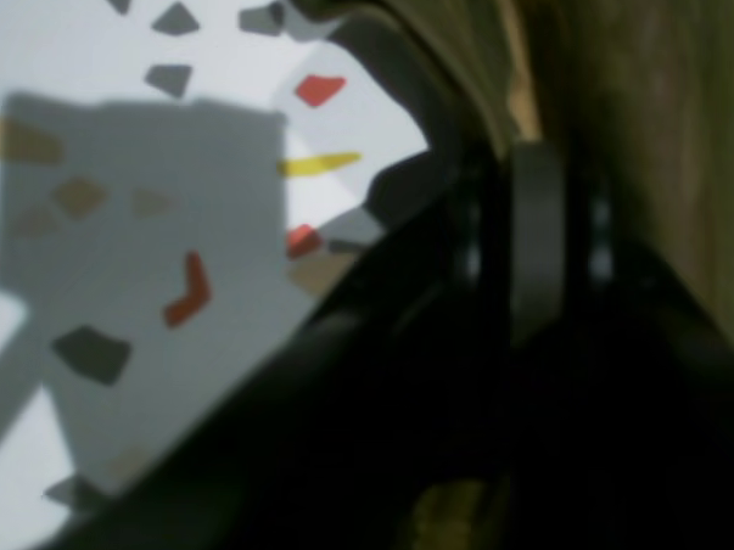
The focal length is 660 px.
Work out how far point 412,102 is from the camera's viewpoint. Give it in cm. 13.1 centimeters
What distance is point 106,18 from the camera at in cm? 13.8 centimeters
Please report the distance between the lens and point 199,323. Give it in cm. 12.9 centimeters
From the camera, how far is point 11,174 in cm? 13.5 centimeters
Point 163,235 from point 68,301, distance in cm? 1.9 centimeters
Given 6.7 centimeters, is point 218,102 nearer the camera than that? No
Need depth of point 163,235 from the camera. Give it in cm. 13.2 centimeters
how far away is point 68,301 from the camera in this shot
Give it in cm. 13.1 centimeters
